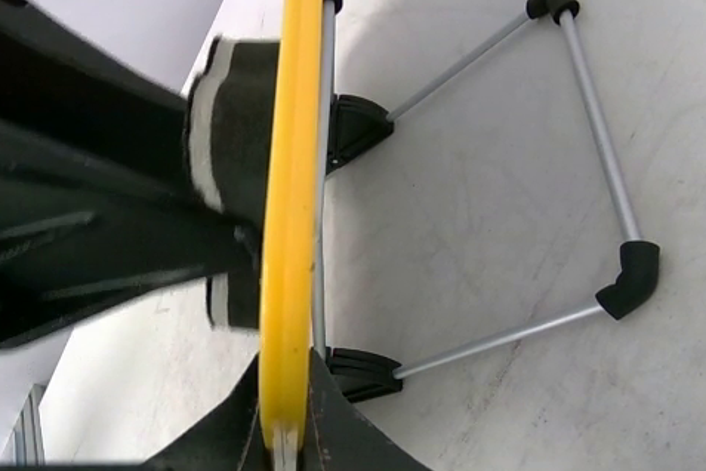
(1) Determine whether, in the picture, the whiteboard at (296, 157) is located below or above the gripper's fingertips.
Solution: above
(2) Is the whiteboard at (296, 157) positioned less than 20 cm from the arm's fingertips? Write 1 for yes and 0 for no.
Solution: 1
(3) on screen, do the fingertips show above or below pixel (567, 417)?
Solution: above
